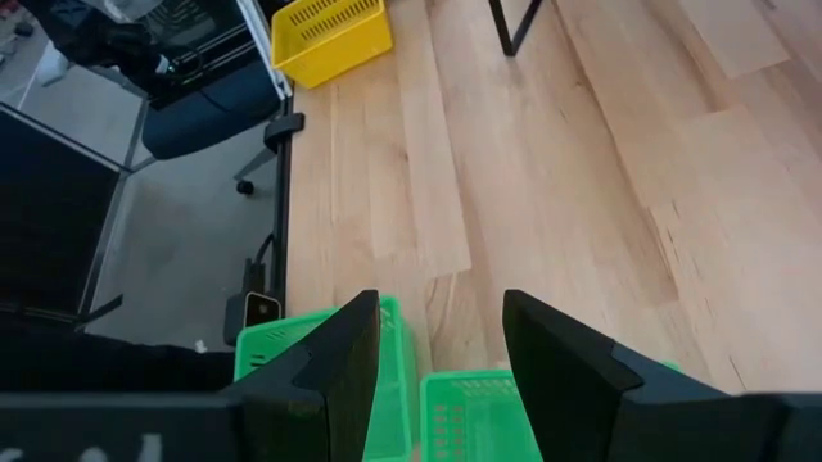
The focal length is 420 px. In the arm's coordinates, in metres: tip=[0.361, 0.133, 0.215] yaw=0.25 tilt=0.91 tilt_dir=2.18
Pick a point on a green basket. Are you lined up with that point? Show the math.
Green basket: pixel (263, 340)
Going straight down, the gripper lands at: (554, 393)
Gap right in the picture ≈ -0.228 m
Gap up in the picture ≈ 0.047 m
Picture right, in the arm's axes = (cos(yaw), sin(yaw)) = (cos(0.25), sin(0.25)) = (0.969, 0.247)
Picture up, in the arm's axes = (-sin(yaw), cos(yaw)) = (-0.247, 0.969)
Move = gap right · picture right + gap up · picture up = -0.228 · (0.969, 0.247) + 0.047 · (-0.247, 0.969) = (-0.233, -0.011) m
New position = tip + move = (0.361, 0.133) + (-0.233, -0.011) = (0.128, 0.122) m
Distance to move = √((-0.233)² + (-0.011)²) = 0.233 m
Lined up (within 0.02 m)? 0.233 ≥ 0.02, so no
